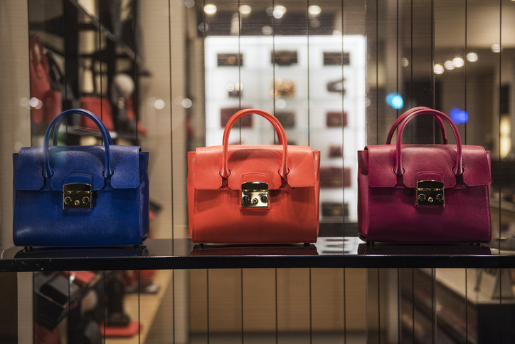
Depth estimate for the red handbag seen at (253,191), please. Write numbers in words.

Thirty-three inches

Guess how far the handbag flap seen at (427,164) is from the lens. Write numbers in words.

Thirty-three inches

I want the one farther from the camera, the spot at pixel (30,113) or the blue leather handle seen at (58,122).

The spot at pixel (30,113)

